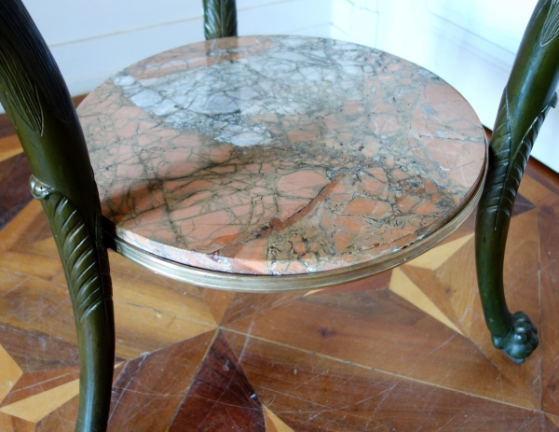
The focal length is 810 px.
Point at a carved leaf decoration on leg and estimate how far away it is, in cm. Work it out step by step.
Position in the image: (76, 250)
Opposite edges: (32, 175), (99, 306)
Apparent span = sqrt((99 - 32)^2 + (306 - 175)^2) = 147 px
True span ≈ 13.0 cm
Depth = focal length * true span / apparent span = 810 * 13.0 / 147 = 71.6 cm
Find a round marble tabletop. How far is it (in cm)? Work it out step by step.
Position in the image: (279, 154)
Opposite edges: (89, 151), (484, 154)
Apparent span = sqrt((484 - 89)^2 + (154 - 151)^2) = 395 px
True span ≈ 37.3 cm
Depth = focal length * true span / apparent span = 810 * 37.3 / 395 = 76.5 cm
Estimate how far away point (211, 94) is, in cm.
85.9
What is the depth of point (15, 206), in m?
1.21
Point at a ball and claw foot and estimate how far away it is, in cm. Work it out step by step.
Position in the image: (518, 339)
Opposite edges: (511, 359), (527, 315)
Apparent span = sqrt((527 - 511)^2 + (359 - 315)^2) = 47 px
True span ≈ 5.5 cm
Depth = focal length * true span / apparent span = 810 * 5.5 / 47 = 94.8 cm
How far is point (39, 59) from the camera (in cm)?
63.0
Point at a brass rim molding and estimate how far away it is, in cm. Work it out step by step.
Position in the image: (295, 278)
Opposite edges: (111, 247), (471, 211)
Apparent span = sqrt((471 - 111)^2 + (247 - 211)^2) = 362 px
True span ≈ 30.8 cm
Depth = focal length * true span / apparent span = 810 * 30.8 / 362 = 68.9 cm
